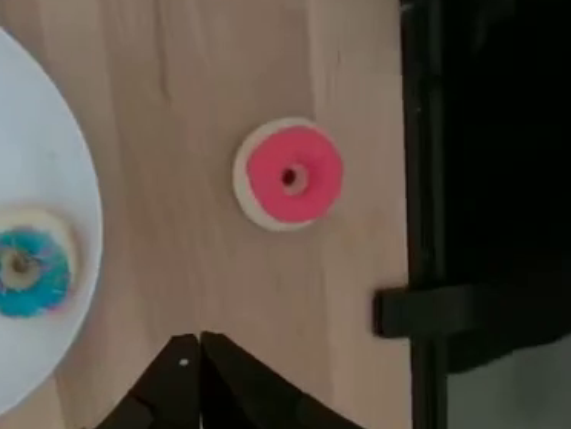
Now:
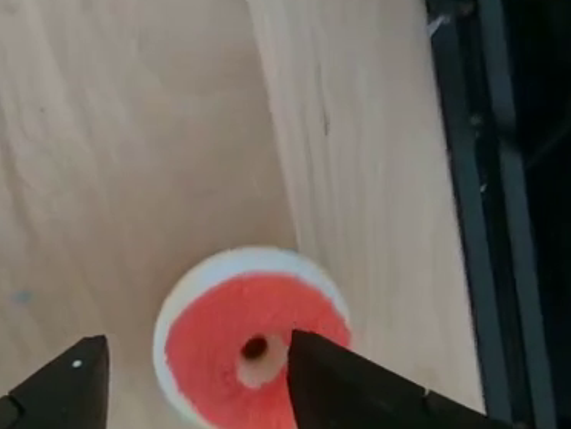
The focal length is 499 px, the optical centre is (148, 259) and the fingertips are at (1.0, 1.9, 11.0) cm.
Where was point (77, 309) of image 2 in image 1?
[188, 147]
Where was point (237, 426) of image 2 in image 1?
[282, 215]
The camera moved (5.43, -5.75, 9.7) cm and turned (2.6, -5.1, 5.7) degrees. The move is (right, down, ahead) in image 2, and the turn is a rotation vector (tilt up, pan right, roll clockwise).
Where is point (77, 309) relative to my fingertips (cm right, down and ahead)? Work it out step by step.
Match in image 1: (188, 147)
Lens distortion: small
Without the rotation = (188, 147) rotated by (-2.6, 5.1, -5.7) degrees = (222, 164)
Disparity in x = 222 − 77 = 145 px
Pixels from centre = 222 − 148 = 74 px
Depth = (focal length × move right − pixels from centre × move ahead) / disparity = (499 × 5.43 − 74 × 9.7) / 145 = (2709.57 − 717.8) / 145 = 1991.77 / 145 = 13.7 cm
Right of the camera = (x − centre x) × depth / focal length = (77 − 148) × 13.7 / 499 = -1.9 cm
Down from the camera = (y − centre y) × depth / focal length = (309 − 259) × 13.7 / 499 = 1.4 cm
From the fingertips = (right, down, depth) − fingertips = (-1.9, 1.4, 13.7) − (1.0, 1.9, 11.0) = (-2.9, -0.5, 2.7) cm
Would the fingertips close on that exact spot? no
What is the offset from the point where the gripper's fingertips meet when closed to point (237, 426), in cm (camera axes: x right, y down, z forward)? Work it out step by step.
Match in image 1: (282, 215)
Lens distortion: small
Without the rotation = (282, 215) rotated by (-2.6, 5.1, -5.7) degrees = (326, 221)
Disparity in y = 221 − 426 = -205 px
Pixels from centre = 221 − 259 = -38 px
Depth = (focal length × move down − pixels from centre × move ahead) / disparity = (499 × (-5.75) − (-38) × 9.7) / (-205) = (-2869.25 − (-368.6)) / (-205) = -2500.65 / (-205) = 12.2 cm
Right of the camera = (x − centre x) × depth / focal length = (237 − 148) × 12.2 / 499 = 2.2 cm
Down from the camera = (y − centre y) × depth / focal length = (426 − 259) × 12.2 / 499 = 4.1 cm
From the fingertips = (right, down, depth) − fingertips = (2.2, 4.1, 12.2) − (1.0, 1.9, 11.0) = (1.2, 2.2, 1.2) cm
Would the fingertips close on that exact spot? no
